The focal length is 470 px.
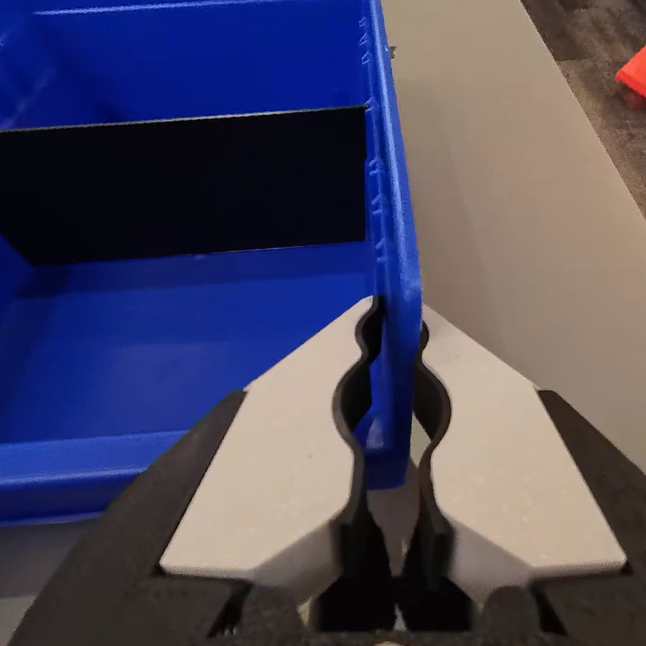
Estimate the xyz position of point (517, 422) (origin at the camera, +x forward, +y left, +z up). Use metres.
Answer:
(0.082, -0.037, -0.019)

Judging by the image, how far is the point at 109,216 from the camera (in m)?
0.26

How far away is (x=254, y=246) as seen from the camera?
270 mm

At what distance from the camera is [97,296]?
26.6cm

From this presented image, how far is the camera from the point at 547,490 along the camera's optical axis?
0.223 ft

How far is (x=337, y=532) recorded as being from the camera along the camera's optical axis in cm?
6.9

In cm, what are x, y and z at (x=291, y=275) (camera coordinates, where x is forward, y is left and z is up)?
(25.5, 1.3, 2.4)

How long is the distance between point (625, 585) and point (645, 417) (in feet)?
0.50

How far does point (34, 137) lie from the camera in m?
0.23

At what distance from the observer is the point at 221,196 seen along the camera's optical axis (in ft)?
0.80

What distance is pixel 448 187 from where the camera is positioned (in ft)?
0.95

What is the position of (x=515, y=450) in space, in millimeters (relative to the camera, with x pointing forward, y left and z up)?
(76, -34, -22)

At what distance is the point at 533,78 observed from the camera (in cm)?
36.4
